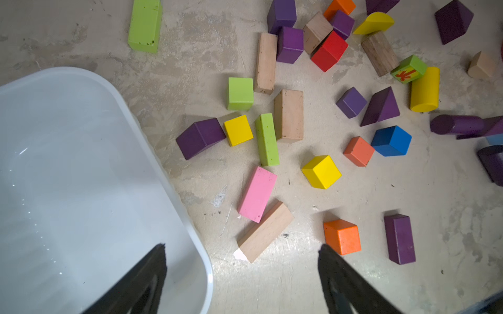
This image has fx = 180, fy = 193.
In standard pixel coordinates, does the green cube at pixel (408, 69) have a larger x-coordinate than the purple bricks? Yes
To put the storage bin at pixel (81, 163) at the image centre by turning the camera, should the camera turn right or left? Left
Suppose the camera were aimed squarely at the purple bricks. Which way, right or left, should it pan to center the green cube at pixel (408, 69)? Right
If you counted objects on each side of the photo's vertical midline, which side's count, right or left, would include the storage bin at pixel (81, 163)? Left
If y coordinates were measured upward from the bottom edge of the photo, which of the purple bricks or the green cube at pixel (408, 69) would have the larger y? The green cube
